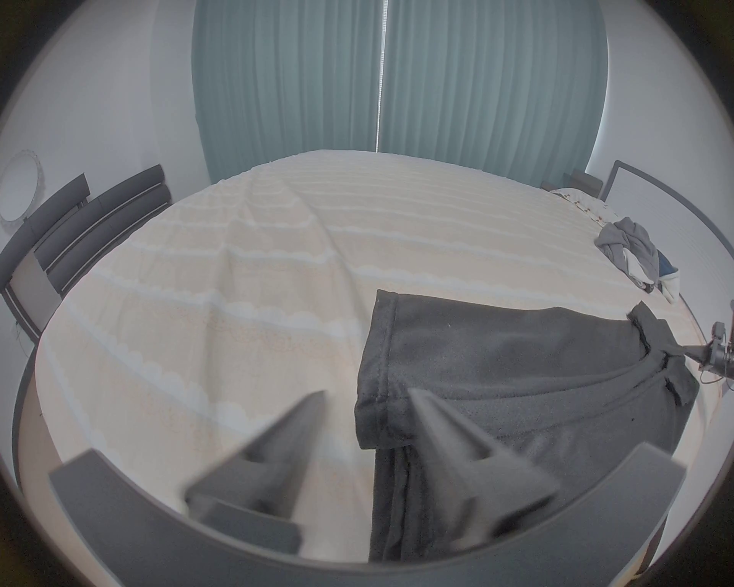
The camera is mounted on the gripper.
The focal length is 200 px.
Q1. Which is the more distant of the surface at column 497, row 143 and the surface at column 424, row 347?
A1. The surface at column 497, row 143.

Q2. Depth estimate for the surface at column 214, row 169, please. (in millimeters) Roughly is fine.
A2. About 1515 mm.

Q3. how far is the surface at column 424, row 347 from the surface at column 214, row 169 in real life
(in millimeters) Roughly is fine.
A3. About 2493 mm.

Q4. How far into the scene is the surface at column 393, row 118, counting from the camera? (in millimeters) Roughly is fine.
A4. About 1062 mm.

